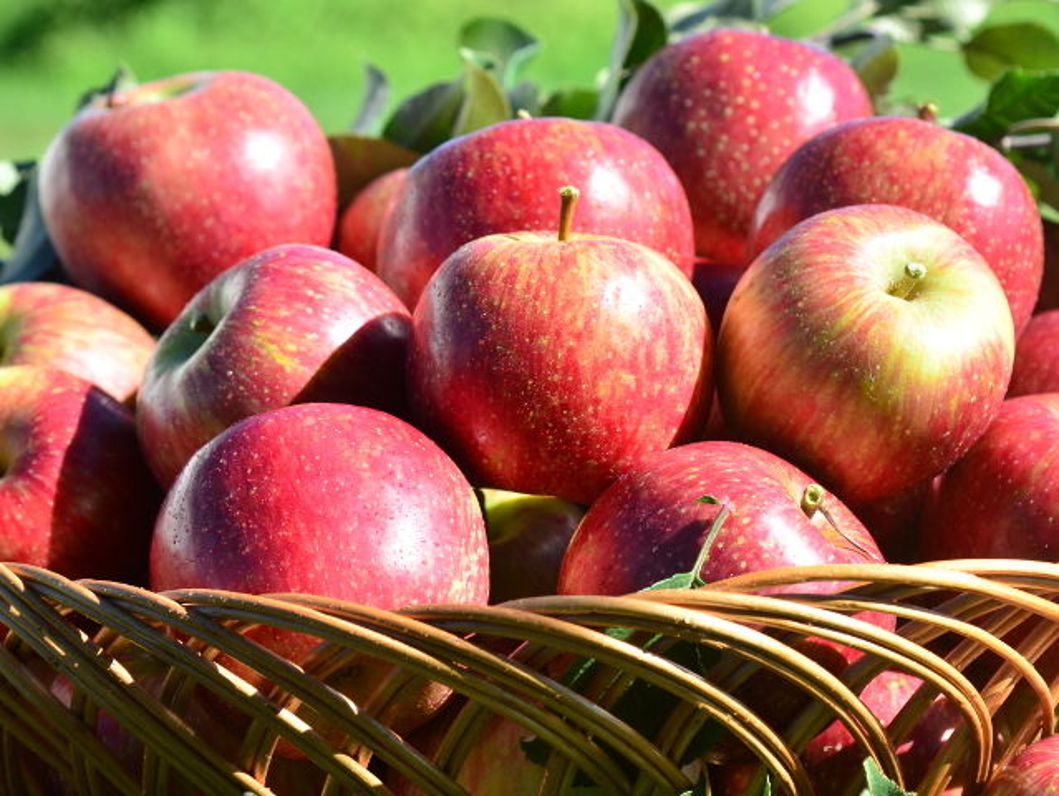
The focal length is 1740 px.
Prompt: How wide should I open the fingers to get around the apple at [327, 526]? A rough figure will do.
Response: 7 cm or so.

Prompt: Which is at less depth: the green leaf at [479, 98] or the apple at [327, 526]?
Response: the apple

